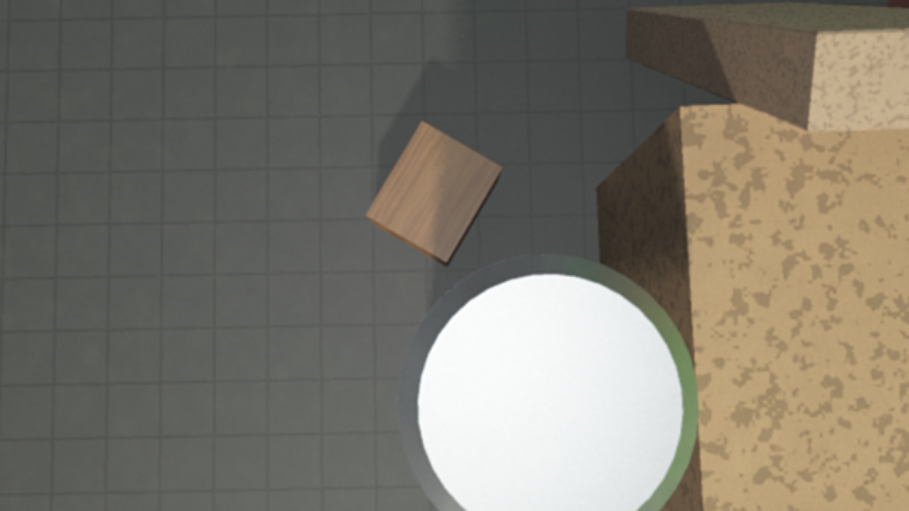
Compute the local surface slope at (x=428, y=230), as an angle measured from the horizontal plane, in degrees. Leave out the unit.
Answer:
0
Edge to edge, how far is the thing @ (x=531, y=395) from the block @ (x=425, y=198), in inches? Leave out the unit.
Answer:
0.4
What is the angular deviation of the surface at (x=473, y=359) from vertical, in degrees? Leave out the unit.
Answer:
90
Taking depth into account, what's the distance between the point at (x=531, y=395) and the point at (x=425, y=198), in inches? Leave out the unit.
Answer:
4.8
